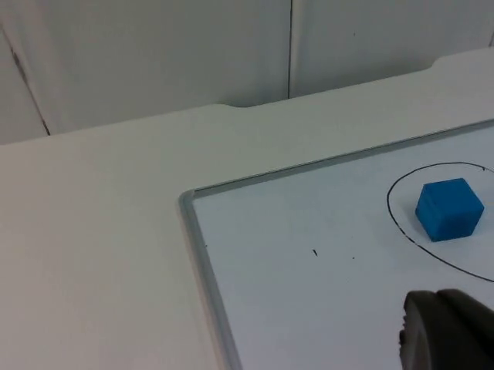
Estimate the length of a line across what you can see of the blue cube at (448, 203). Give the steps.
True size ≈ 6.8 cm
Endpoints: (444, 181), (454, 238)
Size in the image = √((454 - 444)² + (238 - 181)²) = 58 px
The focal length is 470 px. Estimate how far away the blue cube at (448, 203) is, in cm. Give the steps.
Depth = focal length · true size / size in the image = 470 · 6.8 / 58 = 55.1 cm
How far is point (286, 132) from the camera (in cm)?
72.6
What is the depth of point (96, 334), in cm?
48.4
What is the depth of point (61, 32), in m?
0.64
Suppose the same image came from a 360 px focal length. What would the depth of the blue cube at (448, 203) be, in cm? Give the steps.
Depth = focal length · true size / size in the image = 360 · 6.8 / 58 = 42.2 cm
